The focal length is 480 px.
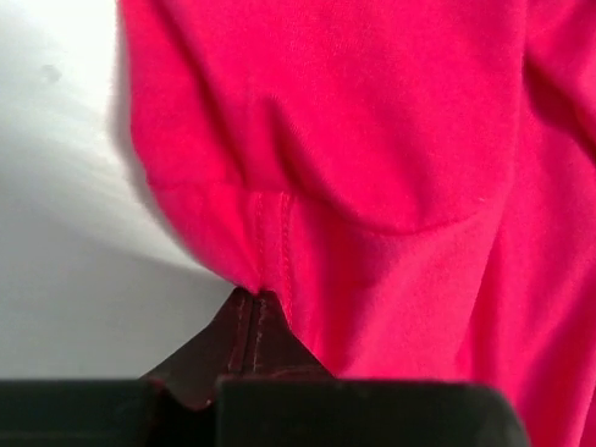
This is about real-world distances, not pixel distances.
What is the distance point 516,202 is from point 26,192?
17.2 centimetres

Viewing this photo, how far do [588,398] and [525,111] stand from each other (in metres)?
0.134

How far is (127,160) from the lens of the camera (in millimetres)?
121

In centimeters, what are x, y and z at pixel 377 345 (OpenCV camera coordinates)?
(2.7, 4.1, 16.1)

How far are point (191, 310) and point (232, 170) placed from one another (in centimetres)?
4.6

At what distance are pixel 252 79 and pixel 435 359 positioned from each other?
0.399 feet

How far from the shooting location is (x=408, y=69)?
144 millimetres

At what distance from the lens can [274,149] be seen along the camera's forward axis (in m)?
0.136

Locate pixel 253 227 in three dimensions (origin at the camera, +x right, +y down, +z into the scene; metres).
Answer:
(-0.013, 0.001, 0.141)

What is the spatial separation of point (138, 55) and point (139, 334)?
79 millimetres

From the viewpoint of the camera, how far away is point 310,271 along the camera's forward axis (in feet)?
0.501

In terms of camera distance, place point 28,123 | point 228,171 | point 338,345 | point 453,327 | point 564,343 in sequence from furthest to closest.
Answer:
1. point 564,343
2. point 453,327
3. point 338,345
4. point 228,171
5. point 28,123

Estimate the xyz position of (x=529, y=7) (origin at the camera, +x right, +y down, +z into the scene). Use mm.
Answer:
(78, -73, 169)

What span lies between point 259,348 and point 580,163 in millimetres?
167

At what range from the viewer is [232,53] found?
12.2 cm

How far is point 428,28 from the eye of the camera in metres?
0.145

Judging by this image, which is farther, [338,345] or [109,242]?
[338,345]

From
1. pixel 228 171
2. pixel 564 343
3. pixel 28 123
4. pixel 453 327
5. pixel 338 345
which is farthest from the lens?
pixel 564 343

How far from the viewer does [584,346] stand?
0.215 metres

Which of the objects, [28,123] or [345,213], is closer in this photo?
[28,123]

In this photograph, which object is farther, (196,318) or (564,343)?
(564,343)

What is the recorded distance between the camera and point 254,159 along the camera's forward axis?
5.30 inches

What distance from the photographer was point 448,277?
0.549ft
